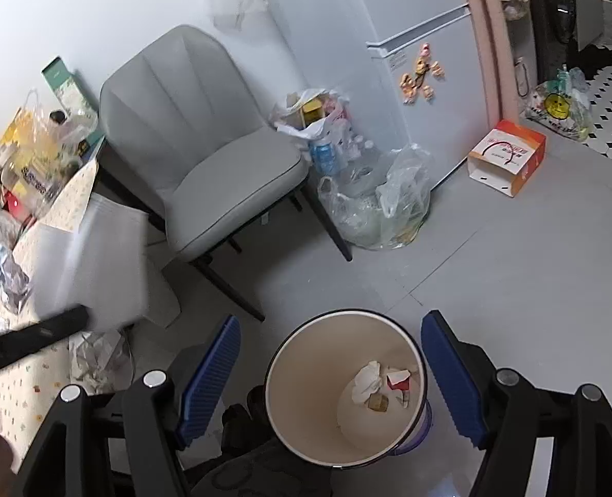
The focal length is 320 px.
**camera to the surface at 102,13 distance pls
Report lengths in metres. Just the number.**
0.689

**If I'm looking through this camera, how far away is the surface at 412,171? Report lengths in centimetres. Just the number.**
82.7

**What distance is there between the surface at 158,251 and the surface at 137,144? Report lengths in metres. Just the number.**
0.580

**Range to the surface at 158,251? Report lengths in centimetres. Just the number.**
133.4

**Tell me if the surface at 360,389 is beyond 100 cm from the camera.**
no

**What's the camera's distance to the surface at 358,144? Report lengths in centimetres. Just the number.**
105.3

